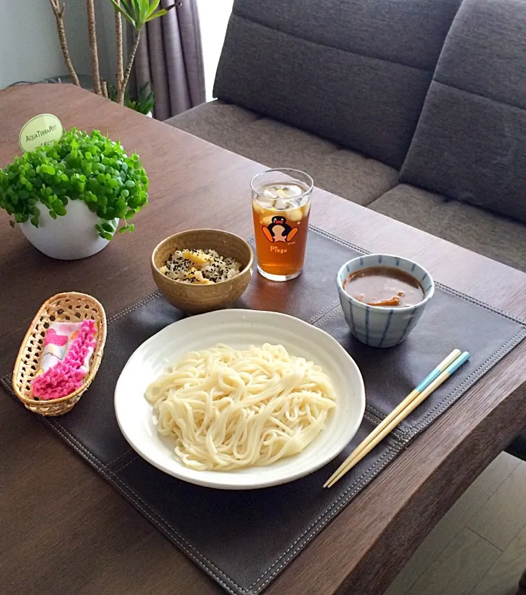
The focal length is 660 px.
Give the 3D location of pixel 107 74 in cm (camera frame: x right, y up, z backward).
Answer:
(-79, 114, -335)

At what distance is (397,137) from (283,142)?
1.16ft

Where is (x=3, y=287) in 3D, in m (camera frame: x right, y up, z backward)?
(-0.41, 0.02, -1.05)

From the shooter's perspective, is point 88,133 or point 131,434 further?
point 88,133

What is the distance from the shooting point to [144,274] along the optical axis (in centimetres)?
107

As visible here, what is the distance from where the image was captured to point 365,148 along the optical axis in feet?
6.54

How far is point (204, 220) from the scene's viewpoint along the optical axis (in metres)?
1.18

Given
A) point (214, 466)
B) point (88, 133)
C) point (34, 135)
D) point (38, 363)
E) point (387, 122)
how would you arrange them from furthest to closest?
1. point (387, 122)
2. point (88, 133)
3. point (34, 135)
4. point (38, 363)
5. point (214, 466)

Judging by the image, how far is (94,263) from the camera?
3.60 feet

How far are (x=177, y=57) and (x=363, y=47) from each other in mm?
1120

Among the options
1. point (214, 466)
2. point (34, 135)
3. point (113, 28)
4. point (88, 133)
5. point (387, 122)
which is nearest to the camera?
point (214, 466)

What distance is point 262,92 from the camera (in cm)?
215

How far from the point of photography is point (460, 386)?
85cm

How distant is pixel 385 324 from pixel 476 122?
103 centimetres

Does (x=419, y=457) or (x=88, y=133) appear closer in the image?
(x=419, y=457)

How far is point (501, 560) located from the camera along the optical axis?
56.3 inches

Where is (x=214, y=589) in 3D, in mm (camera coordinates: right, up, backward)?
(-47, -283, -641)

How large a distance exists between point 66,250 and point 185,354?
335 mm

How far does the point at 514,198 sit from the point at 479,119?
0.22 m

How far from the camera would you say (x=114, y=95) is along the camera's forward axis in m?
2.80

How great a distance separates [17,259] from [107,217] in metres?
0.19

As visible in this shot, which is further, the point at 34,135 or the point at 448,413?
the point at 34,135

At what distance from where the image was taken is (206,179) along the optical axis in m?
1.31
